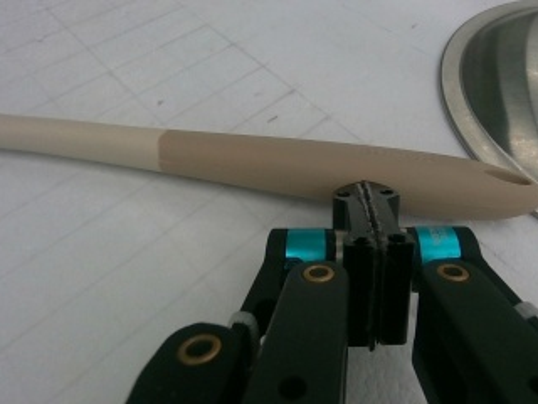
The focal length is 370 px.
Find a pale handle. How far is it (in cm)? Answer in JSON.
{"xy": [449, 187], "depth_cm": 9.6}
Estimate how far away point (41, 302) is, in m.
0.100
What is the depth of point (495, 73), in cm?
15.2
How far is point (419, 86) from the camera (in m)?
0.151
